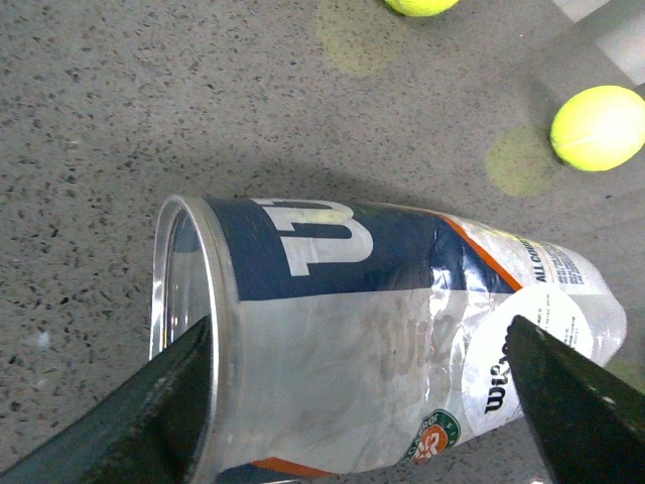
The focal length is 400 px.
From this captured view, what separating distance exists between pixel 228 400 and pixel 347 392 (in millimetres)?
31

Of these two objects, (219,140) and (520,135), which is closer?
(219,140)

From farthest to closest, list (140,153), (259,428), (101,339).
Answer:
(140,153), (101,339), (259,428)

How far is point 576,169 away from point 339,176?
28.6 centimetres

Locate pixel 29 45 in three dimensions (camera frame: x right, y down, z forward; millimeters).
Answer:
(-100, -69, 136)

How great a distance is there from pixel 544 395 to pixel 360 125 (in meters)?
0.170

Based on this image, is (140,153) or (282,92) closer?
(140,153)

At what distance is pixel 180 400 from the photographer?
73 millimetres

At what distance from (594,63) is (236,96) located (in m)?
0.496

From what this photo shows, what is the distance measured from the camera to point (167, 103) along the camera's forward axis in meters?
0.159

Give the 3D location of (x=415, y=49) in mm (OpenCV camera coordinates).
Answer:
(63, -134, 270)

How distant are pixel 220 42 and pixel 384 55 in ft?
0.367

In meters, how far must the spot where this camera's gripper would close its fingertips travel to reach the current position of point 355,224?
0.032

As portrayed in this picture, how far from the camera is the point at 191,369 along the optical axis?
0.258 feet

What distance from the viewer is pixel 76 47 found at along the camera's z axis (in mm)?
145

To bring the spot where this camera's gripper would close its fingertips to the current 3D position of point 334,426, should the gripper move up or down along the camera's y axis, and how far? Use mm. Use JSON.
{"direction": "down", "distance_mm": 21}

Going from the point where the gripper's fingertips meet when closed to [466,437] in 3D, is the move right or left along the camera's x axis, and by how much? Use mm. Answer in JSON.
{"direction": "right", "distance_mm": 40}

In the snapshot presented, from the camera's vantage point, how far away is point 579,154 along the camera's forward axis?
327mm

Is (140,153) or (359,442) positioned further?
(140,153)

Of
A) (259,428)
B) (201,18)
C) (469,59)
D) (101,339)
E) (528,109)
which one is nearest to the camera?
(259,428)

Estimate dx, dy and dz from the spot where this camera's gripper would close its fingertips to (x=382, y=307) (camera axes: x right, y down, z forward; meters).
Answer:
(0.007, -0.006, 0.006)

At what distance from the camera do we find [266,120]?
7.24 inches

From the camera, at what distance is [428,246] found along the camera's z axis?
0.131 m

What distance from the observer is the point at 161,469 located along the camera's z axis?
0.066 meters

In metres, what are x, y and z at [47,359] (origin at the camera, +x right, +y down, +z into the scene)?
(-0.080, 0.033, 0.117)

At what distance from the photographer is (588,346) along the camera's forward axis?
6.90 inches

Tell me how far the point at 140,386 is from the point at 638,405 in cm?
8.6
